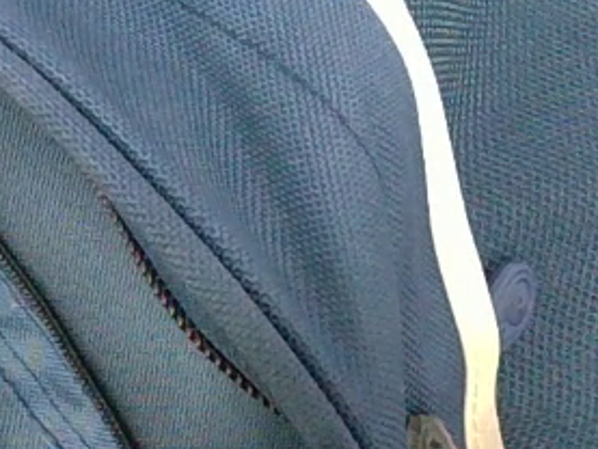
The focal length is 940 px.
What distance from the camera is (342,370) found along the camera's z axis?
11.5 cm

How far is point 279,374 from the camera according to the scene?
4.40 inches

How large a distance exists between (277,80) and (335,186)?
17 mm

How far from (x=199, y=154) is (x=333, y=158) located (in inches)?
0.76

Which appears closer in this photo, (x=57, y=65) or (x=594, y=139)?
(x=57, y=65)

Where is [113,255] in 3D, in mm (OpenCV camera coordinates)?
(-38, 7, 196)

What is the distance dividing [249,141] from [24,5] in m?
0.037

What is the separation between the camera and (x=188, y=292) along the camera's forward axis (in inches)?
4.53

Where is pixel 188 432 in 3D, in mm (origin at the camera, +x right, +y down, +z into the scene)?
(-22, 42, 189)

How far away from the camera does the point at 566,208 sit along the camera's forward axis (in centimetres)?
20.7

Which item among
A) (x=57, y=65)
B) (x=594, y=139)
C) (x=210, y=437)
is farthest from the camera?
(x=594, y=139)

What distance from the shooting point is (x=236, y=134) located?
0.420ft

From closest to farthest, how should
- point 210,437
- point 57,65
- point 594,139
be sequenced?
point 57,65 → point 210,437 → point 594,139

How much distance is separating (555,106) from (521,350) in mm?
58

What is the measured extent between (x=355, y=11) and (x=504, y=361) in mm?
88

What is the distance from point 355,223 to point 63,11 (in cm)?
5.0

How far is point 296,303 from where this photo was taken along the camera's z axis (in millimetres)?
116

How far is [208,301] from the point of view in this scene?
0.113m

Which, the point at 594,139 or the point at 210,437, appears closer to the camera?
the point at 210,437

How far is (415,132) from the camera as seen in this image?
0.498 ft

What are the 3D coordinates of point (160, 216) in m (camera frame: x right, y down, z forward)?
(-0.017, -0.001, 0.117)

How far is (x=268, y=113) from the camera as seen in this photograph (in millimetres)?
131
